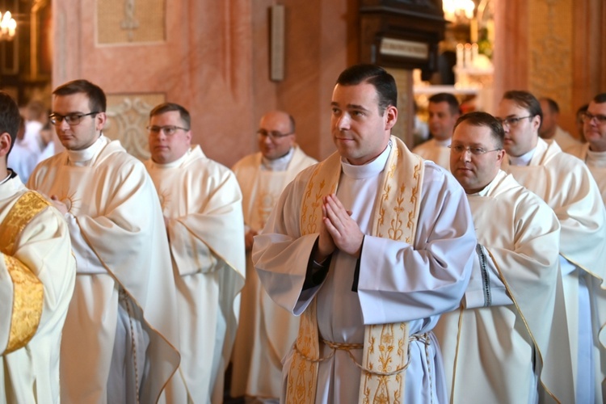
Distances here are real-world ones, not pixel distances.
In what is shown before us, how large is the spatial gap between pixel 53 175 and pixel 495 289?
2747mm

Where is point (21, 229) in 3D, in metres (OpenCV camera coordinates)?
(-1.09, 0.10, 3.41)

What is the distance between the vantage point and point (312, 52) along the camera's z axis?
25.5 feet

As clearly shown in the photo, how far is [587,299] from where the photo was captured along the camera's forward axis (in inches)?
226

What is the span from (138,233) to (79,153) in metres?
0.64

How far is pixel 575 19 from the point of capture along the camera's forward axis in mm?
10398

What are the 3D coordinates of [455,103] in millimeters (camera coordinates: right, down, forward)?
(1364, -887, 7887)

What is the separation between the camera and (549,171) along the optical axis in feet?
18.9

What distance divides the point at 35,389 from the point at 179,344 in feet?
7.17

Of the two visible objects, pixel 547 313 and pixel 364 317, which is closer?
pixel 364 317

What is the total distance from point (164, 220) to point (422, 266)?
295 centimetres

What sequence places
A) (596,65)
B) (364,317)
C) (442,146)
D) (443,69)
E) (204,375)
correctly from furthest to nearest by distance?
(443,69), (596,65), (442,146), (204,375), (364,317)

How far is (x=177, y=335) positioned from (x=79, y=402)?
73 centimetres

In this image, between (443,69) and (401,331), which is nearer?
(401,331)

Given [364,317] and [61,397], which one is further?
[61,397]

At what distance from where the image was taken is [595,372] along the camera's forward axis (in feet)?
19.3

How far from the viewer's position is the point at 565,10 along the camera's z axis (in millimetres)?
10445

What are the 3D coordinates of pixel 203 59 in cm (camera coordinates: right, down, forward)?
(-87, -124, 765)

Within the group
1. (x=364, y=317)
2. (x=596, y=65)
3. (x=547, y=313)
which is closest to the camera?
(x=364, y=317)

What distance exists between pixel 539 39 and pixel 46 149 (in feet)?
20.4

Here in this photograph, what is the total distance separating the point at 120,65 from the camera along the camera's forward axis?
7.81m

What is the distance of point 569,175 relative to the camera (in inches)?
225

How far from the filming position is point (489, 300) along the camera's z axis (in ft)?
14.9
